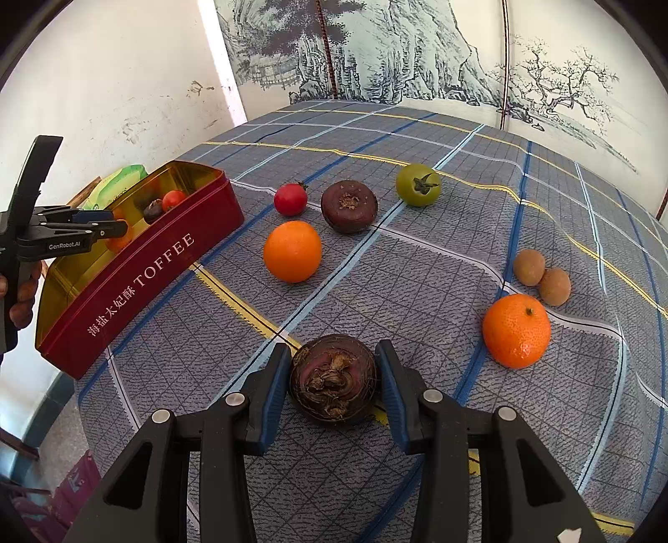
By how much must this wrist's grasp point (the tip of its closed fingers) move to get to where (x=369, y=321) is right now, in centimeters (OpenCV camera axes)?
(2.0, -1.6, 1.1)

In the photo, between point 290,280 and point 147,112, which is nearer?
point 290,280

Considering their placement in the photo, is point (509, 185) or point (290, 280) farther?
point (509, 185)

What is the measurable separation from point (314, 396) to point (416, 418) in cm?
4.3

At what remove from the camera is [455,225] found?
18.3 cm

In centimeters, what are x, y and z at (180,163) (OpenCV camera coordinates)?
(-19.0, -15.2, 25.4)

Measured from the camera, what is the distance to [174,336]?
5.93 inches

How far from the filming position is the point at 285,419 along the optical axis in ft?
0.364

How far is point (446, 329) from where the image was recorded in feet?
0.412

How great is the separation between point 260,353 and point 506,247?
185 mm

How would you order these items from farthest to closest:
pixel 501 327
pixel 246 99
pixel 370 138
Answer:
pixel 246 99 → pixel 370 138 → pixel 501 327

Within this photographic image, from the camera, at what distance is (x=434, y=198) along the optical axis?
18.8cm

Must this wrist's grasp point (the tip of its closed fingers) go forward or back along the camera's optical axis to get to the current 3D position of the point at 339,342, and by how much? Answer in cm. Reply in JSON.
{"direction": "back", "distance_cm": 2.1}

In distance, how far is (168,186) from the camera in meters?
0.281

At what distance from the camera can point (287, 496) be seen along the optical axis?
8.5 centimetres

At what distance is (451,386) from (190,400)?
0.463ft

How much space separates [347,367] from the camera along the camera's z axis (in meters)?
0.098

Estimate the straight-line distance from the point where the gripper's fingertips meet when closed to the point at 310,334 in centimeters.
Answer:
1.9

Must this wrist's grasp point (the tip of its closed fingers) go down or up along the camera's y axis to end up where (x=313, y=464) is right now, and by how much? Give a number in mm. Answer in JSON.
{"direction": "down", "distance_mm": 44}

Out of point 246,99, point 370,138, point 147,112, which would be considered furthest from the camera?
point 246,99

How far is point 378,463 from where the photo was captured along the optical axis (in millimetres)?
90

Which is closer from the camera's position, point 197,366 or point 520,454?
point 520,454

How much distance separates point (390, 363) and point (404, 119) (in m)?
0.456

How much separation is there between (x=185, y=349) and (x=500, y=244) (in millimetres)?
231

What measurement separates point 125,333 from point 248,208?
0.164m

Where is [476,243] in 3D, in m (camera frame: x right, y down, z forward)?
(0.107, -0.030, 0.166)

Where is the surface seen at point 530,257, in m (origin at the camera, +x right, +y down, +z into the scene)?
(0.129, -0.018, 0.129)
